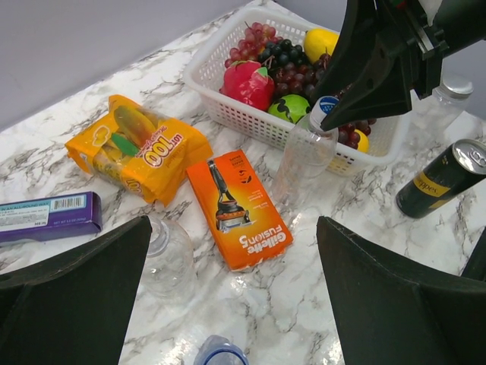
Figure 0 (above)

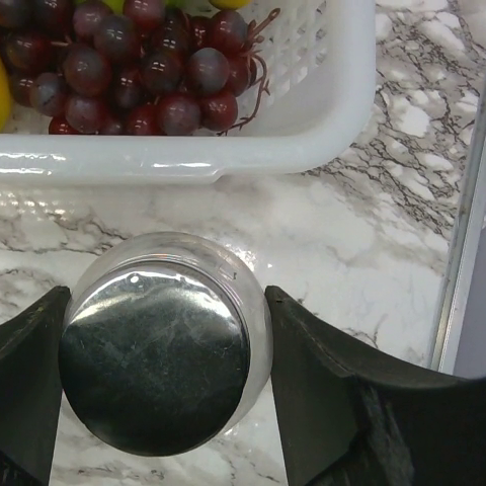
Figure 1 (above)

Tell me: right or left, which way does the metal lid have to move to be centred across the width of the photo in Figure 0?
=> left
